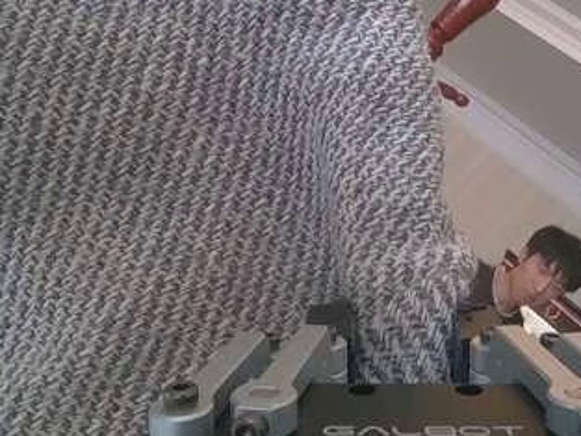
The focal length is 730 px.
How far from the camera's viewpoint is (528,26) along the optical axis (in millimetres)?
3070

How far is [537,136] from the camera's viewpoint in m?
3.90

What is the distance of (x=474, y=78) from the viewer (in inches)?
157.83

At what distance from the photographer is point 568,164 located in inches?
149.97

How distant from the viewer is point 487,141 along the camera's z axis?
403.2 centimetres

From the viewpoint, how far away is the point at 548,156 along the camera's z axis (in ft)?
12.71

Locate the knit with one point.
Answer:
(58, 169)
